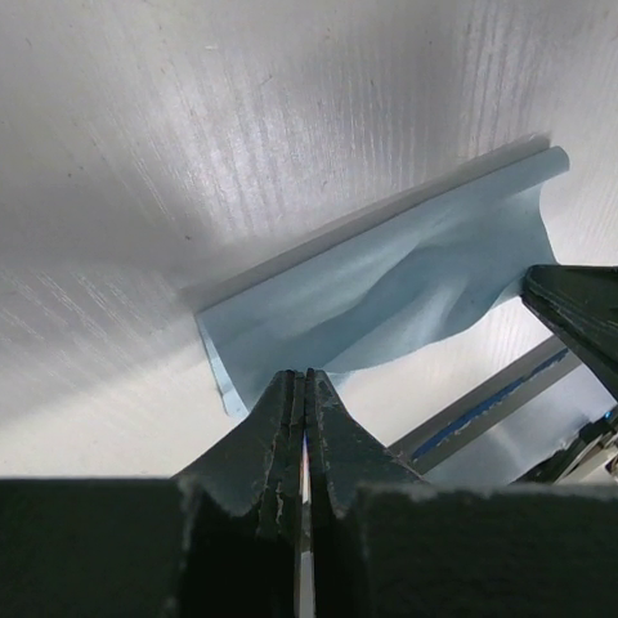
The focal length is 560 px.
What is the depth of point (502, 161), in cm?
18.5
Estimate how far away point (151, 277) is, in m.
0.138
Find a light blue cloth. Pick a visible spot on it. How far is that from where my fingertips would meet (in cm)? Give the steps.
Where the fingertips would meet: at (306, 383), depth ≈ 14.9 cm
Light blue cloth: at (376, 291), depth ≈ 18.7 cm
Forward = object depth − fingertip depth = 18.7 − 14.9 = 3.8 cm
Right of the fingertips ≈ 2.3 cm
Down from the fingertips ≈ -2.6 cm
Straight-line distance = √(forward² + right² + down²) = √(3.8² + 2.3² + (-2.6)²) = 5.1 cm
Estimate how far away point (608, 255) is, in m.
0.310
